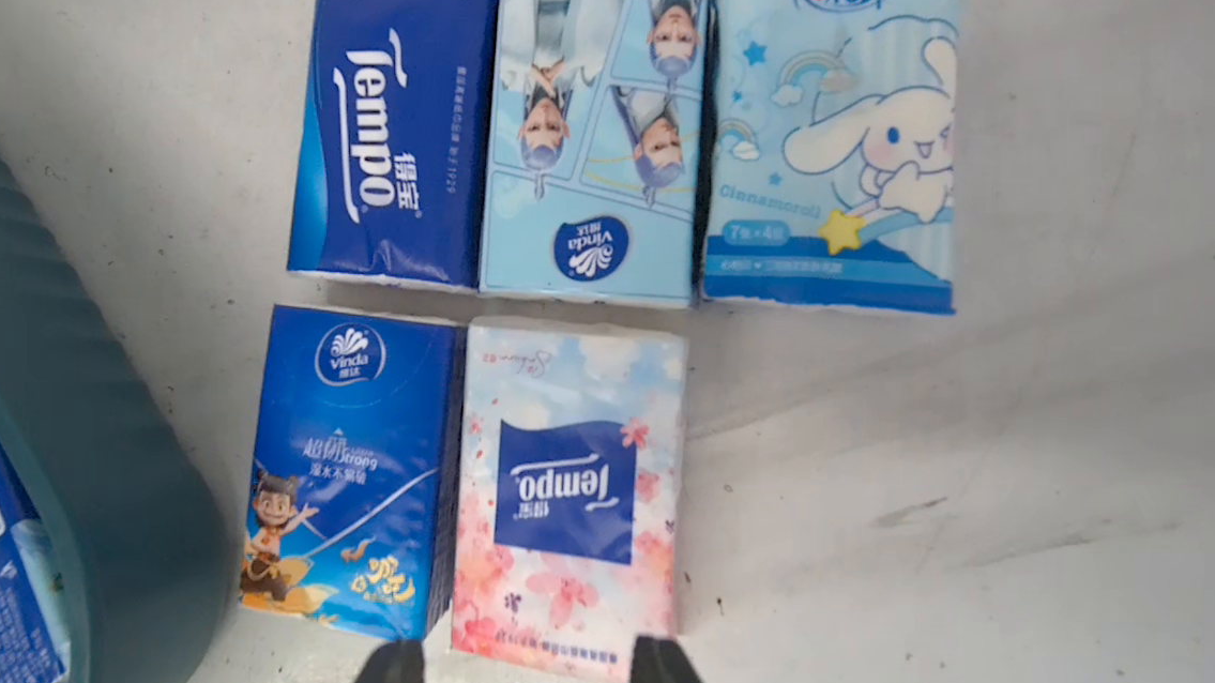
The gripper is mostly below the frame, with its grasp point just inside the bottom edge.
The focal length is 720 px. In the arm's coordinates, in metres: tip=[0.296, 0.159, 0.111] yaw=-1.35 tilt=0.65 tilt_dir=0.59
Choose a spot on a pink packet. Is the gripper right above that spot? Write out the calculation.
Pink packet: at (565, 486)
Spot straight below the gripper: (609, 555)
Gap right in the image ≈ -0.009 m
Gap up in the image ≈ 0.013 m
Image right, in the arm's axes = (cos(yaw), sin(yaw)) = (cos(-1.35), sin(-1.35)) = (0.219, -0.976)
Image up, in the arm's axes = (-sin(yaw), cos(yaw)) = (0.976, 0.219)
Move = gap right × image right + gap up × image up = -0.009 × (0.219, -0.976) + 0.013 × (0.976, 0.219) = (0.011, 0.012) m
New position = tip + move = (0.296, 0.159) + (0.011, 0.012) = (0.307, 0.171) m
Distance to move = √(0.011² + 0.012²) = 0.016 m
Lined up (within 0.02 m)? 0.016 < 0.02, so yes
